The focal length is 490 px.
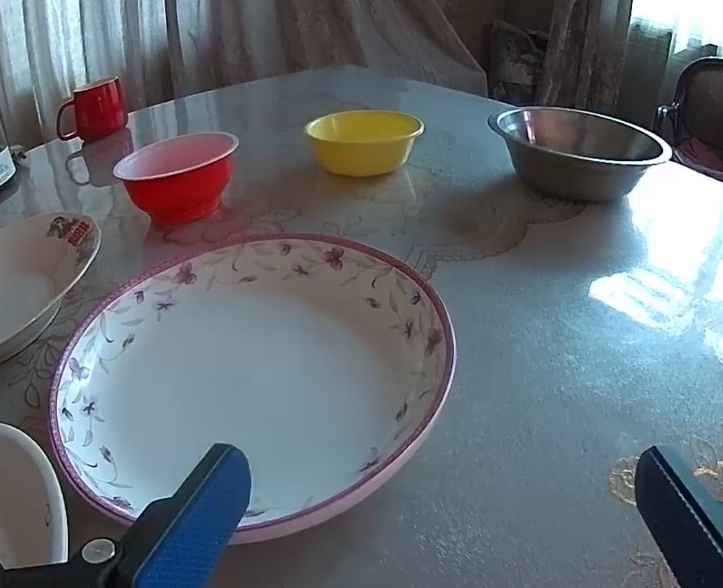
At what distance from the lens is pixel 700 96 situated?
165.5 centimetres

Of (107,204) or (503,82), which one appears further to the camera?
(503,82)

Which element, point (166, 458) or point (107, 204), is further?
point (107, 204)

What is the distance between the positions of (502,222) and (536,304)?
108mm

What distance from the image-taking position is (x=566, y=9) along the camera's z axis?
6.644ft

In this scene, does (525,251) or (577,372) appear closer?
(577,372)

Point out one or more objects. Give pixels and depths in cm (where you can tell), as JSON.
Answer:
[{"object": "red bowl", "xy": [178, 179], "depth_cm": 35.8}, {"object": "yellow bowl", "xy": [363, 141]}, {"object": "purple-rimmed floral plate", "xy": [254, 379], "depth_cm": 24.1}, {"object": "steel bowl", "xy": [577, 151]}, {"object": "table", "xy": [573, 347], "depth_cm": 25.2}]

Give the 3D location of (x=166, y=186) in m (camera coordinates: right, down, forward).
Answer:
(-0.155, -0.083, 0.359)

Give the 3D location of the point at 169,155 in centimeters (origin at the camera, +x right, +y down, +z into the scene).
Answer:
(-18.7, -13.1, 43.3)

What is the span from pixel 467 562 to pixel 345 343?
131 mm

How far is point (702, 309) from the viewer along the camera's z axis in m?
0.270

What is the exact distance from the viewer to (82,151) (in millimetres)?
627

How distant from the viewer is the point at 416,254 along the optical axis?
0.337m

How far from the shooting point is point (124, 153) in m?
0.587

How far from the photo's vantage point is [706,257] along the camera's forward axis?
0.322m

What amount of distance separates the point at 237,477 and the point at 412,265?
0.239 meters

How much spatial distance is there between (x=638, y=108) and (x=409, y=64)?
1223 mm

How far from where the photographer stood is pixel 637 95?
6.800 ft
